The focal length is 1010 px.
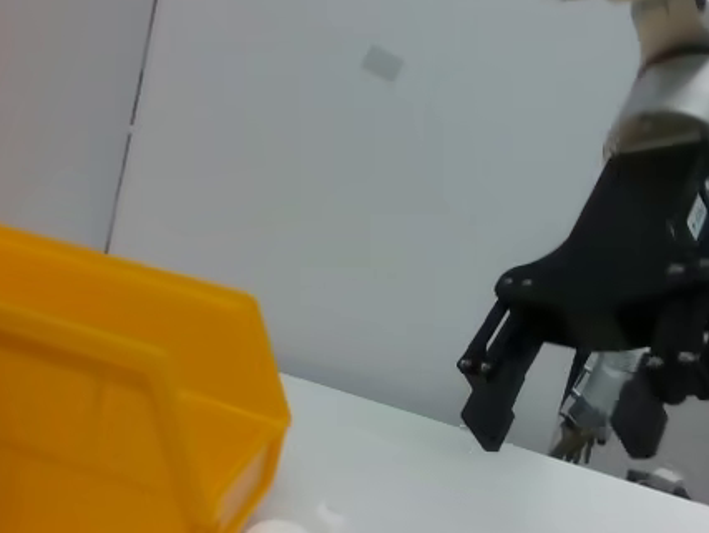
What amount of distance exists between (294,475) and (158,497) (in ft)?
0.704

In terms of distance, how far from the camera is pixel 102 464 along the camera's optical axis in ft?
1.372

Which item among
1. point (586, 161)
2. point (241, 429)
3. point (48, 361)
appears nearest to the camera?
point (48, 361)

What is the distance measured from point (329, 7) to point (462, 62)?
114 millimetres

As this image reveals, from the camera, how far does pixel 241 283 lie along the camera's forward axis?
0.853 m

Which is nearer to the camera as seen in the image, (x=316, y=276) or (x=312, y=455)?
(x=312, y=455)

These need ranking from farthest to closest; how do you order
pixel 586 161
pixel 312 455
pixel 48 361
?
pixel 586 161
pixel 312 455
pixel 48 361

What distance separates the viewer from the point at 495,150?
0.810 meters

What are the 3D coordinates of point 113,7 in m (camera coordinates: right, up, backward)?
(-0.183, 0.197, -0.759)

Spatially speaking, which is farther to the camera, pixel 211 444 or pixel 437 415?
pixel 437 415

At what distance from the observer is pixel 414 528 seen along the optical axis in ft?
1.947

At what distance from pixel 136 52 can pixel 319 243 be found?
0.217 metres

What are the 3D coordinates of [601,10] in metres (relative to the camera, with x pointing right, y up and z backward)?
(0.186, 0.194, -0.780)

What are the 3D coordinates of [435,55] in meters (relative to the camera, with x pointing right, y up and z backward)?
(0.064, 0.167, -0.802)

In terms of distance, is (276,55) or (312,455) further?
(276,55)

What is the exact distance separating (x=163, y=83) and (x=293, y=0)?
0.418 feet

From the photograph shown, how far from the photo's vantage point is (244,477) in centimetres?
46.8

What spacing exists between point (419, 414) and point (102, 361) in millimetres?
482

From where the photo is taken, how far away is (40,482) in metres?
0.425

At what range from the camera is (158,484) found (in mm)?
415

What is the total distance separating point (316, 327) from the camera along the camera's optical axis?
851 millimetres

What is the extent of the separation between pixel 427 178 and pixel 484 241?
2.69 inches

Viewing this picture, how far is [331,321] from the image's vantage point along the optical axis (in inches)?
33.43
